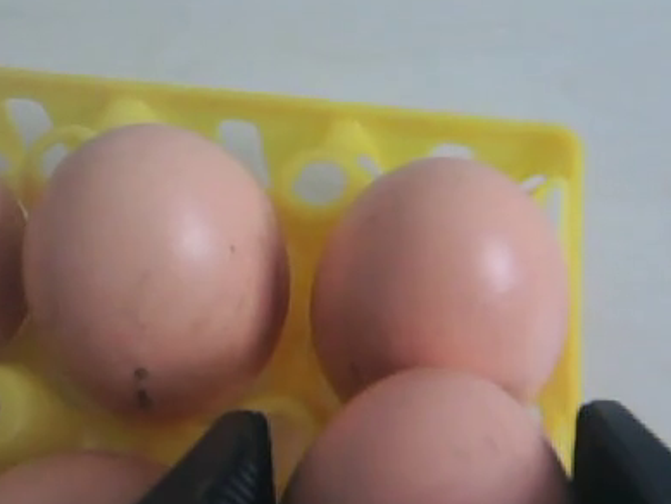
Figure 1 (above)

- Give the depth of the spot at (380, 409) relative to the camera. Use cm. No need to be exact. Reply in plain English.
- In this image, the depth of the spot at (380, 409) is roughly 11 centimeters.
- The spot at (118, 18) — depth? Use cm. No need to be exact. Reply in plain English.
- The camera is separated from the spot at (118, 18) by 24 centimeters.
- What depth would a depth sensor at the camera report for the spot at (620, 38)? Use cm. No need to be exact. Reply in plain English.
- The spot at (620, 38) appears at a camera distance of 22 centimeters.
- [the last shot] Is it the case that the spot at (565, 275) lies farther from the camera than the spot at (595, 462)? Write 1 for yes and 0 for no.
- 1
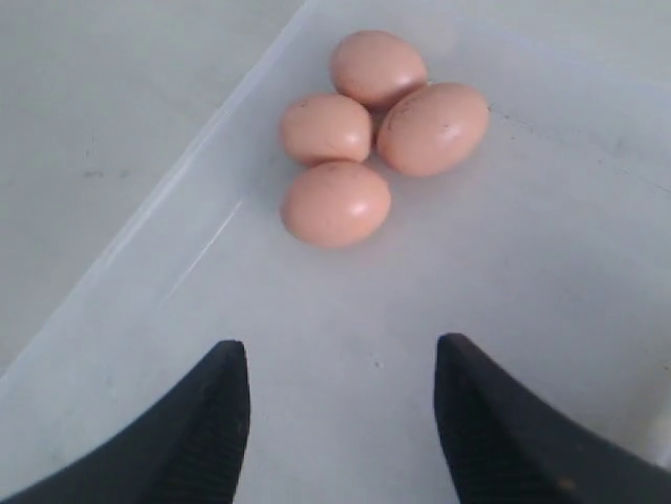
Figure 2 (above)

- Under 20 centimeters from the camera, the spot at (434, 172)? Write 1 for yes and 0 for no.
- 0
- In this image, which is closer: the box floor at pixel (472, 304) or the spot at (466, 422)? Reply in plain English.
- In the depth comparison of the box floor at pixel (472, 304) and the spot at (466, 422), the closer one is the spot at (466, 422).
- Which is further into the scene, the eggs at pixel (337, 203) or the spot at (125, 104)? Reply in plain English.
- Of the eggs at pixel (337, 203) and the spot at (125, 104), the one sitting further away is the spot at (125, 104).
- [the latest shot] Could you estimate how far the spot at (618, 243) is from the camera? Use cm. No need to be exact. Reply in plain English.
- Looking through the camera, the spot at (618, 243) is about 25 centimeters away.
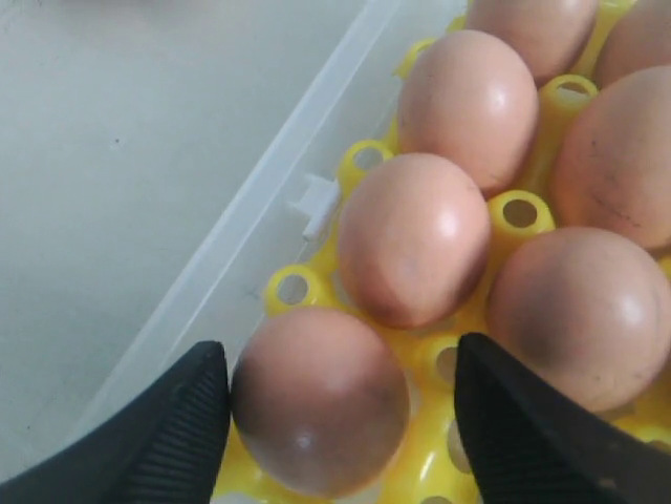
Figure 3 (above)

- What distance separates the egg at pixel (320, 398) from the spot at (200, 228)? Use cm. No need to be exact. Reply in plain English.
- The distance separating the egg at pixel (320, 398) and the spot at (200, 228) is roughly 12 centimeters.
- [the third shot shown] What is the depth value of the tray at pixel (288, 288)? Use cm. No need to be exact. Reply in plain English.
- Measured from the camera, the tray at pixel (288, 288) is 16 centimeters away.
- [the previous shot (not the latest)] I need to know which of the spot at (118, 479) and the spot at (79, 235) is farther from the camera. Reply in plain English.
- From the camera's viewpoint, the farther of the spot at (118, 479) and the spot at (79, 235) is the spot at (79, 235).
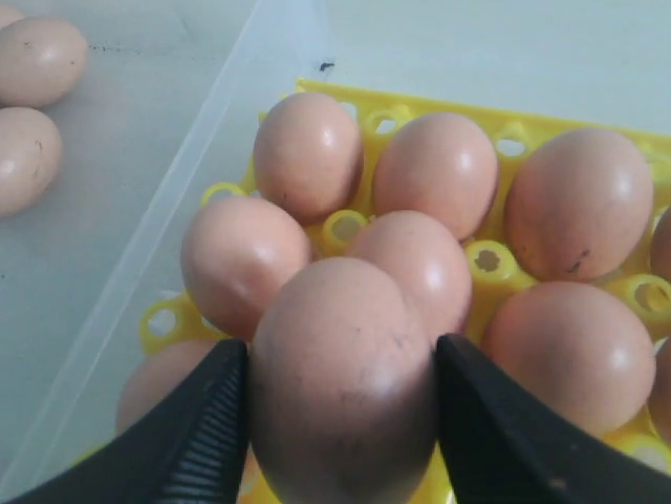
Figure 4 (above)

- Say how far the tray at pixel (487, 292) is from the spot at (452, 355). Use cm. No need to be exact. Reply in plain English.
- Taking depth into account, the tray at pixel (487, 292) and the spot at (452, 355) are 6 centimeters apart.
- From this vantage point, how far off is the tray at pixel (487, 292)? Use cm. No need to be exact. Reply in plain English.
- The z-distance from the camera to the tray at pixel (487, 292) is 16 centimeters.
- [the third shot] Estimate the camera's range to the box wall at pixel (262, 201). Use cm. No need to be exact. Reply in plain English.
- The z-distance from the camera to the box wall at pixel (262, 201) is 14 centimeters.
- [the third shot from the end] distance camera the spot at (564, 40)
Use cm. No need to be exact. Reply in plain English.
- The distance between the lens and the spot at (564, 40) is 30 centimeters.
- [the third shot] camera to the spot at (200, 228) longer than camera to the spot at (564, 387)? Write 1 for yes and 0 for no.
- 1
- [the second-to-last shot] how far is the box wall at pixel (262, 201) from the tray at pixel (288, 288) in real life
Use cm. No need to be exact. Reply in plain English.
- The tray at pixel (288, 288) and the box wall at pixel (262, 201) are 3 centimeters apart.
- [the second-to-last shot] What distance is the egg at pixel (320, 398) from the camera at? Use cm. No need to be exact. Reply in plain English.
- The egg at pixel (320, 398) has a depth from the camera of 11 centimeters.
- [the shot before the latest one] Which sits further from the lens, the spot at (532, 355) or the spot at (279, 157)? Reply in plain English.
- Comparing how far the spot at (279, 157) and the spot at (532, 355) are from the camera, the farther is the spot at (279, 157).
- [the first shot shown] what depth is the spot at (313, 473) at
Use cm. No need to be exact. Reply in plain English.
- The spot at (313, 473) sits 11 centimeters from the camera.
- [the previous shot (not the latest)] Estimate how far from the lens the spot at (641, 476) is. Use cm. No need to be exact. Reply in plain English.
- Relative to the camera, the spot at (641, 476) sits at a depth of 6 centimeters.
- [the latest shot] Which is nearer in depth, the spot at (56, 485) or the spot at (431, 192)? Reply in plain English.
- Looking at the spot at (56, 485) and the spot at (431, 192), what sits nearer the lens is the spot at (56, 485).
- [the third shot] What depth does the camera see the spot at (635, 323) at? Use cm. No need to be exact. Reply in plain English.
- The spot at (635, 323) sits 11 centimeters from the camera.
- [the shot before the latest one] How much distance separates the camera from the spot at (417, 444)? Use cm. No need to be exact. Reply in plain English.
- The depth of the spot at (417, 444) is 13 centimeters.
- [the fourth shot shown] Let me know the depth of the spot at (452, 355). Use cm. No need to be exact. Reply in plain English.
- In camera coordinates, the spot at (452, 355) has a depth of 10 centimeters.
